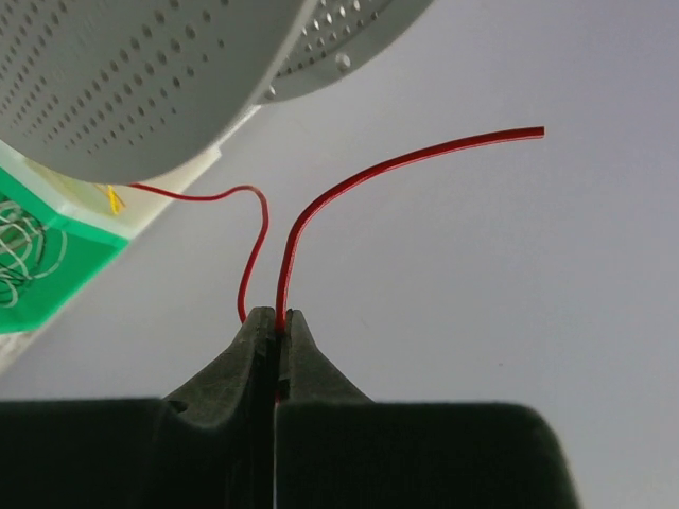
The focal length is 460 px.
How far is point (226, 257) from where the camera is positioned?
2.189 feet

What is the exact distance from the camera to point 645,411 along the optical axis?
0.660m

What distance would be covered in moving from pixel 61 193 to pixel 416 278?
48.3 centimetres

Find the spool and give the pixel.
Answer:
[110,74]

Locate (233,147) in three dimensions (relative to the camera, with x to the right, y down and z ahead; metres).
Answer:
(-0.157, -0.157, 0.669)

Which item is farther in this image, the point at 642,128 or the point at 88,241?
the point at 642,128

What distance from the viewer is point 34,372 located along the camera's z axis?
0.661 metres

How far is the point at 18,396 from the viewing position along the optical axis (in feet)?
2.161

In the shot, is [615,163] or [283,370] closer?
[283,370]

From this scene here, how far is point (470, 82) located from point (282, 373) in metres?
0.669

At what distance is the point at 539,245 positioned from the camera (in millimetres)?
662

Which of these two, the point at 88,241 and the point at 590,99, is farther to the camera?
the point at 590,99

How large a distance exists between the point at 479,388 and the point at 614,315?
209 mm

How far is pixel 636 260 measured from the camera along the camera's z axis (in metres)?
0.657

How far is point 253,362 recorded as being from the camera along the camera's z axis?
9.3 cm

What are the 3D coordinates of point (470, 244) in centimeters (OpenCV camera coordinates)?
(18.2, -1.4, 66.4)

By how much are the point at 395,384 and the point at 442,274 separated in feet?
0.558

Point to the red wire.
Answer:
(355, 180)

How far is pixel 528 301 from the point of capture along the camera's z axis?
0.660 metres
